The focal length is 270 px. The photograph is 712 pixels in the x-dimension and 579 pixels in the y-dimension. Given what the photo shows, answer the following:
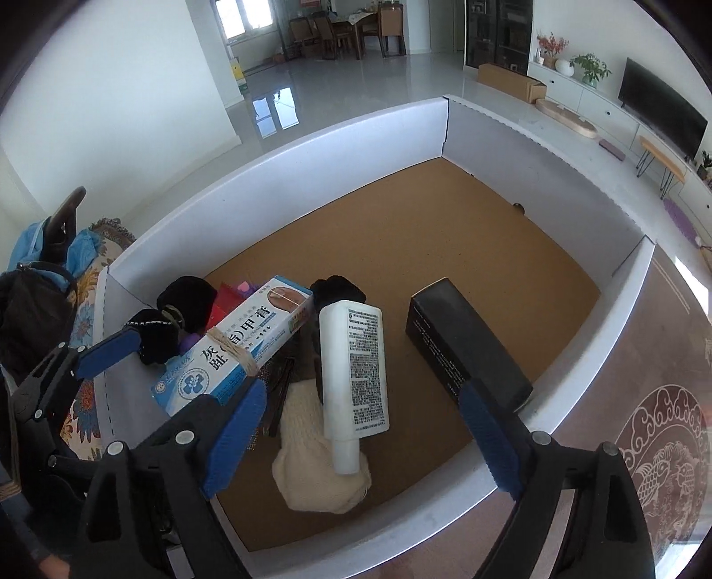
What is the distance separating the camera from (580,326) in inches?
8.51

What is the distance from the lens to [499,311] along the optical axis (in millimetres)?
235

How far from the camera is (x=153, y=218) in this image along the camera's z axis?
130.1cm

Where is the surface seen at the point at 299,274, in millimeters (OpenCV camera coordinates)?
(-64, -32, 280)

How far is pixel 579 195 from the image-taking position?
200mm

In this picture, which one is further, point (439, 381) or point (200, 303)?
point (200, 303)

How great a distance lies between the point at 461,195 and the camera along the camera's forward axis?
12.29 inches

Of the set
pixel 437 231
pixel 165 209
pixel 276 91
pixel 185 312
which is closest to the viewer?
pixel 185 312

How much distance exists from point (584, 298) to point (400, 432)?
0.795 feet

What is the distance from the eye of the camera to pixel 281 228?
316 millimetres

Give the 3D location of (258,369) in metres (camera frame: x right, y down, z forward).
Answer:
(-0.072, 0.045, 0.179)

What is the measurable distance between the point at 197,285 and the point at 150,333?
78 mm

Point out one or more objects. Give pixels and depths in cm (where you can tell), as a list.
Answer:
- patterned rug (659,446)
- black box (463,343): 16.8 cm
- cork floor (423,232): 28.9 cm
- white bottle (354,370)

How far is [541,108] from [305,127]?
198.9cm

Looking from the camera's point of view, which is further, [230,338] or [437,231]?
[437,231]

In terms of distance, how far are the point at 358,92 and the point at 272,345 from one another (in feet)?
8.25

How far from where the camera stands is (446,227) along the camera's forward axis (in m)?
0.29

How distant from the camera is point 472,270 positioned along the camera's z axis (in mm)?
260
